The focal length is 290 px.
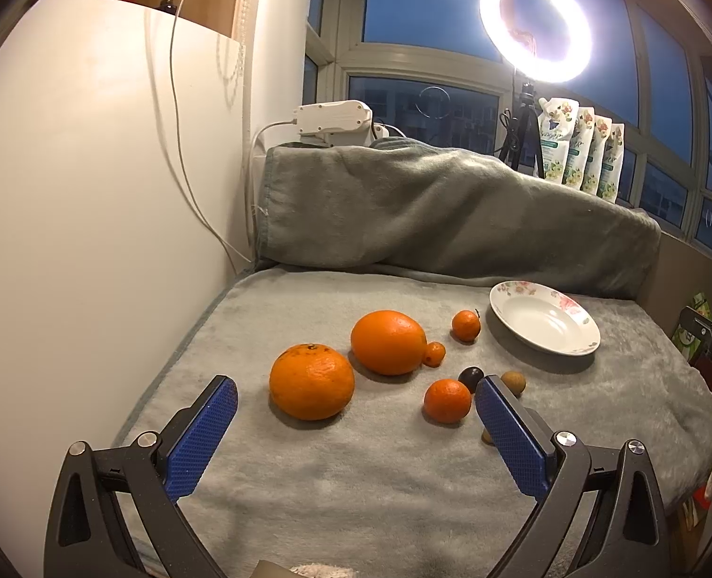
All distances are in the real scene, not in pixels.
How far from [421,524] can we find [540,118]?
803 millimetres

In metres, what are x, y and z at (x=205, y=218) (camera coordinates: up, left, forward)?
(0.094, 0.199, 0.338)

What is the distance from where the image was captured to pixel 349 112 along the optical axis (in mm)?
372

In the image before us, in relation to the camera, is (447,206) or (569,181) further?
(569,181)

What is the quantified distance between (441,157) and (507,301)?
0.24 m

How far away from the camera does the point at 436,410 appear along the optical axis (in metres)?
0.21

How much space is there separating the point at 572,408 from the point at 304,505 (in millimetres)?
269

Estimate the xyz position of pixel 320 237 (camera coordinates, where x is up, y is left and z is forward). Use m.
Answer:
(0.079, 0.054, 0.438)

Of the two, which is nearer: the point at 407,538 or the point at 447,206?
the point at 407,538

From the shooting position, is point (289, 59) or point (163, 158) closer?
point (163, 158)

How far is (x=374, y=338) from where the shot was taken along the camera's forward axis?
0.870 feet

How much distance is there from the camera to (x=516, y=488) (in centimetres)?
15.8

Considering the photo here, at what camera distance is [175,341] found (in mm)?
287

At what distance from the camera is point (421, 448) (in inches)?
7.87

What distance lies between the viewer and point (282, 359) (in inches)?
8.76

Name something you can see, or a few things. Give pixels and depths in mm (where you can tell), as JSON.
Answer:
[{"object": "grey blanket", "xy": [362, 489], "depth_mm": 168}, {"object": "dark plum", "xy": [470, 378]}, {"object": "brown longan", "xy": [512, 382]}, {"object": "white wall", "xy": [103, 193]}, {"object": "empty white floral plate", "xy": [544, 324], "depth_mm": 350}]

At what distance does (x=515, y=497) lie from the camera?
0.494 feet

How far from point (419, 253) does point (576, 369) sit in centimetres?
29.6
